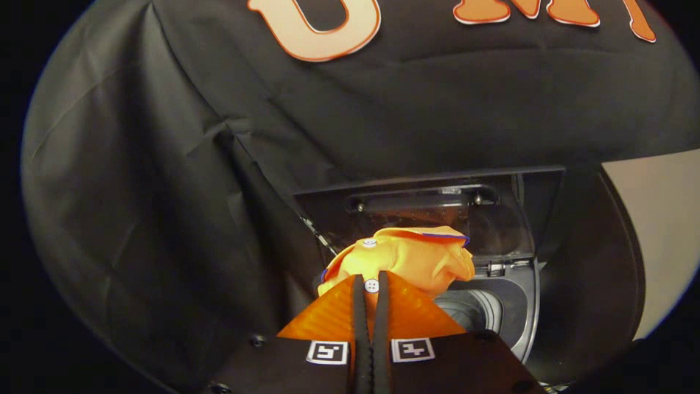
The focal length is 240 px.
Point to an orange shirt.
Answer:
[408, 255]

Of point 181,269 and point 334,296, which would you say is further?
point 181,269

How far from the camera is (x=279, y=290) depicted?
2.792ft

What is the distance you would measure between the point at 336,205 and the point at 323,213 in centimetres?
4.2

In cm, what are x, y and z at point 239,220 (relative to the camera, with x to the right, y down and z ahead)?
(-36.0, 9.3, 73.0)

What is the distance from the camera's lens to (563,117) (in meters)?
0.375

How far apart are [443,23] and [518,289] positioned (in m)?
0.577

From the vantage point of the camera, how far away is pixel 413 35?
37.0cm

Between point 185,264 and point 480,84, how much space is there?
3.018 feet

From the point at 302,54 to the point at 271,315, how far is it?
38.94 inches

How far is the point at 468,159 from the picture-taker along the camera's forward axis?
0.583 metres

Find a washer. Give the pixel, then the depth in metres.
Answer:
(511,303), 0.308 metres

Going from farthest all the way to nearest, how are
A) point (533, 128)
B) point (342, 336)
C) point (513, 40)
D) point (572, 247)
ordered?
point (533, 128), point (513, 40), point (572, 247), point (342, 336)

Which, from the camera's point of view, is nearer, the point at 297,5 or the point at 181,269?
the point at 297,5

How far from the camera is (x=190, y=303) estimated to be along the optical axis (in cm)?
52.3

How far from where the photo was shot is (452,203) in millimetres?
302

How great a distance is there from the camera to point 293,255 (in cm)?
92.9

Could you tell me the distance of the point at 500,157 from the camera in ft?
1.768

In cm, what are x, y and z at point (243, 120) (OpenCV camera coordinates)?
(-32.4, -25.4, 64.0)
